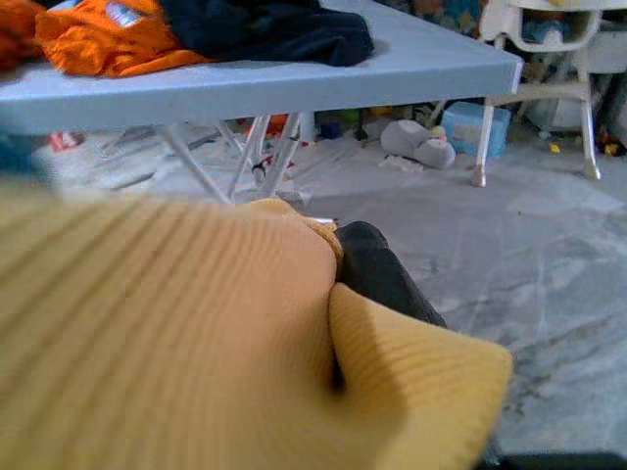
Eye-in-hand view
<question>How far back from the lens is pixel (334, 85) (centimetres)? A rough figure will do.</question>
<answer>Around 48 centimetres.</answer>
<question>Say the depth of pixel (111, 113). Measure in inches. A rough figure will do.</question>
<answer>Around 18 inches.</answer>
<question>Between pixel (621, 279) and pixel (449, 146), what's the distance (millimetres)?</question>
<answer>Around 792 millimetres.</answer>
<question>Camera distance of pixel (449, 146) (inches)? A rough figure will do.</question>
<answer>Around 66 inches.</answer>
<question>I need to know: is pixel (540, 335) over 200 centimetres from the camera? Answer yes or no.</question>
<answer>No.</answer>
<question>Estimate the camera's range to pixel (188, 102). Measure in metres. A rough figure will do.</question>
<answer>Around 0.45 metres.</answer>
